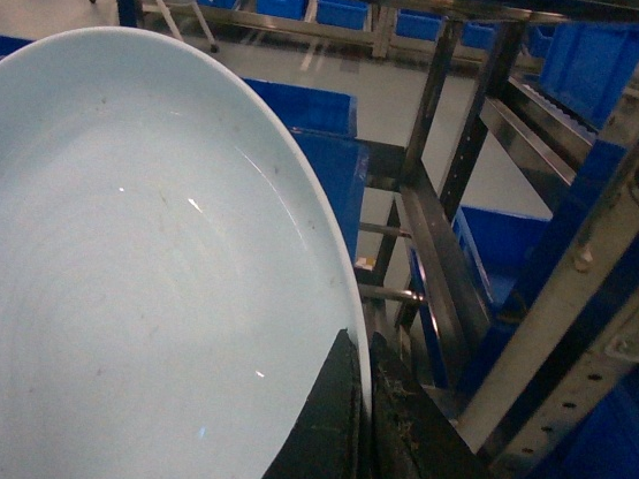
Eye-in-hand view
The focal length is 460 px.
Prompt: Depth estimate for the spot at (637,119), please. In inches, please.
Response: The spot at (637,119) appears at a camera distance of 10.4 in.

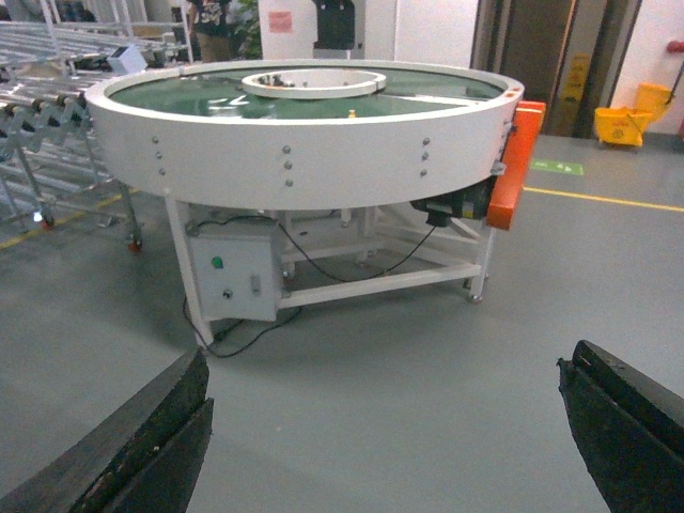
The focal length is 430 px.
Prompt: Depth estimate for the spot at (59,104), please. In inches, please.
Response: The spot at (59,104) appears at a camera distance of 72.2 in.

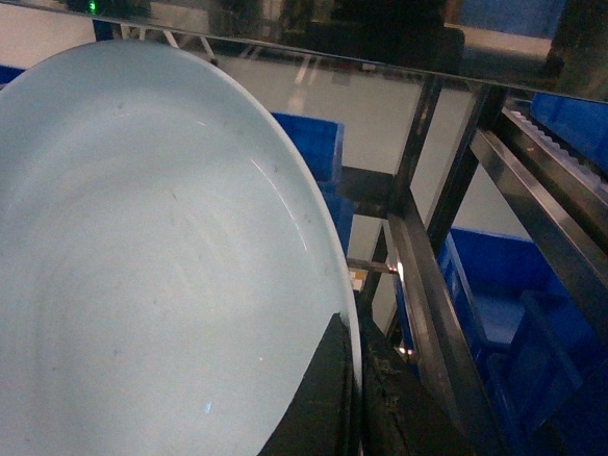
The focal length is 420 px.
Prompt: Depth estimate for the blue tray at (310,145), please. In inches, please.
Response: The blue tray at (310,145) appears at a camera distance of 39.1 in.

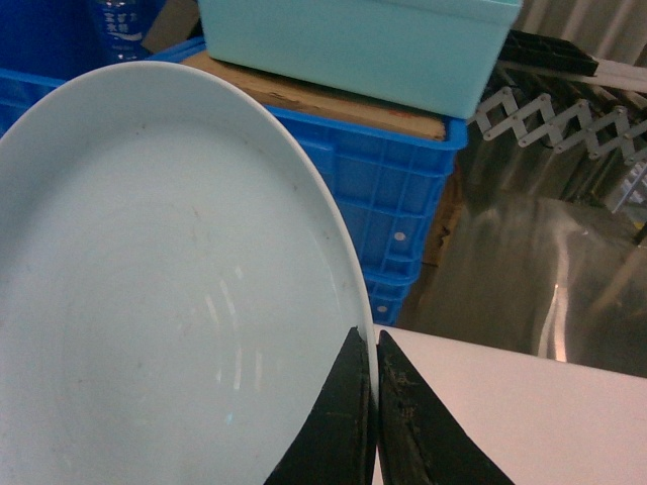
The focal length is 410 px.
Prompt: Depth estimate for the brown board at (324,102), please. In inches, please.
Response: The brown board at (324,102) appears at a camera distance of 16.1 in.

